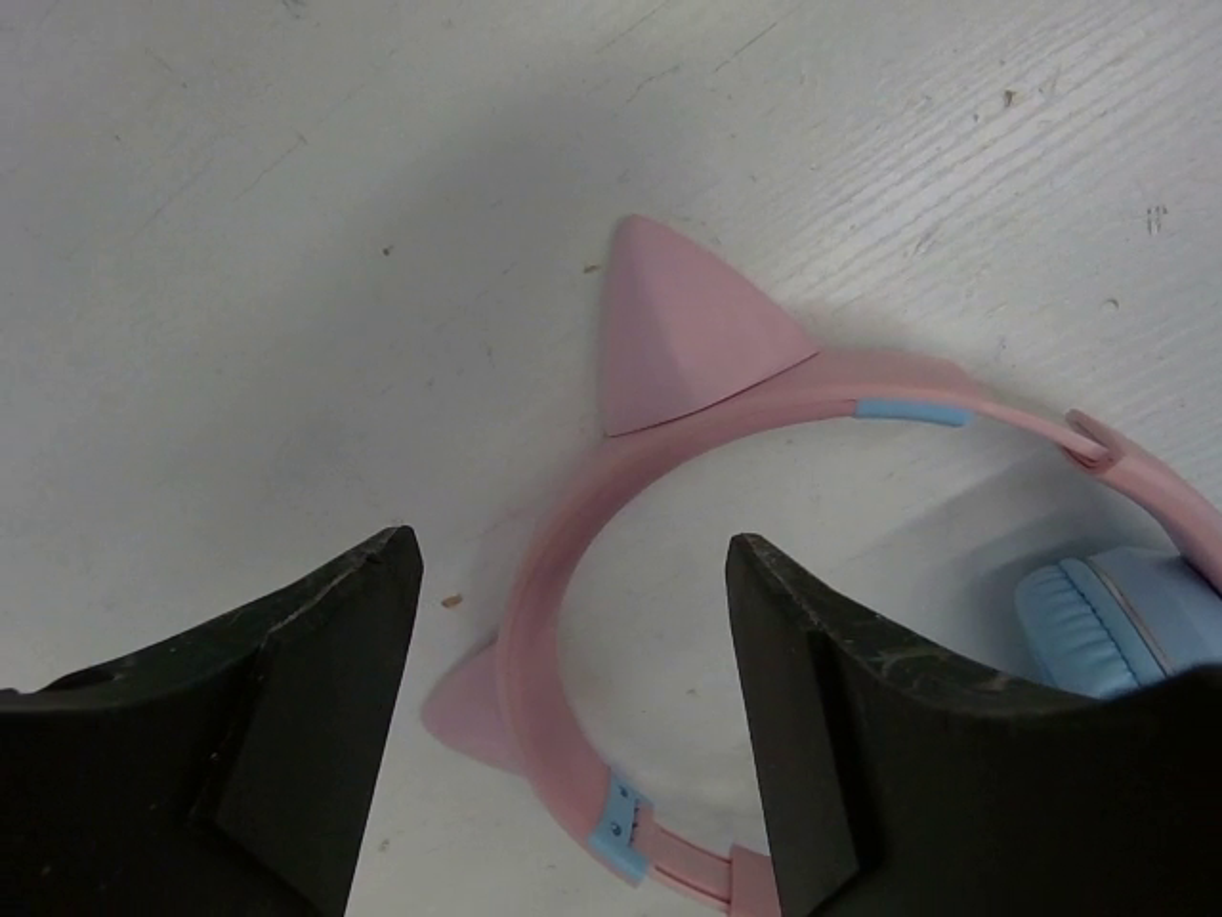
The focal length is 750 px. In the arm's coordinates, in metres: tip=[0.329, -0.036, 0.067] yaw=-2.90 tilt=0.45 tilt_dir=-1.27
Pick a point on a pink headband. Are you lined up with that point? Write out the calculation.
Pink headband: pixel (573, 556)
Where the gripper would land: (583, 452)
Offset right in the image ≈ -0.002 m
Offset up in the image ≈ -0.028 m
Image right, in the arm's axes = (cos(yaw), sin(yaw)) = (cos(-2.90), sin(-2.90)) = (-0.971, -0.239)
Image up, in the arm's axes = (-sin(yaw), cos(yaw)) = (0.239, -0.971)
Move = offset right × image right + offset up × image up = -0.002 × (-0.971, -0.239) + (-0.028) × (0.239, -0.971) = (-0.005, 0.028) m
New position = tip + move = (0.329, -0.036) + (-0.005, 0.028) = (0.324, -0.008) m
Distance to move = √((-0.005)² + 0.028²) = 0.028 m
Lined up (within 0.02 m)? 0.028 ≥ 0.02, so no
